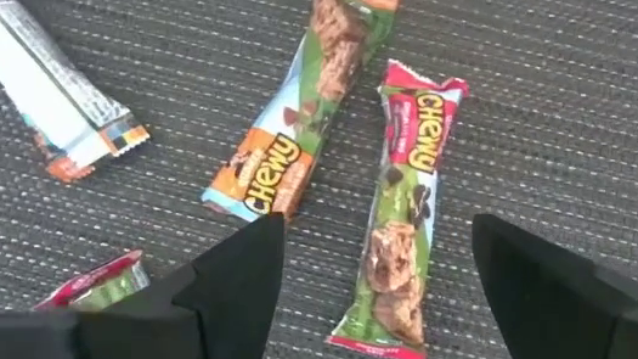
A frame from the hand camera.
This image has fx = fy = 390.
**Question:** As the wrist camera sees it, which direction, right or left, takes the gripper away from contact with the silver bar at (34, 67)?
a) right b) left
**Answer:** a) right

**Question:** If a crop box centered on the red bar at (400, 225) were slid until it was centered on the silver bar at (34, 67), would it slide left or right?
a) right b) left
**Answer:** b) left

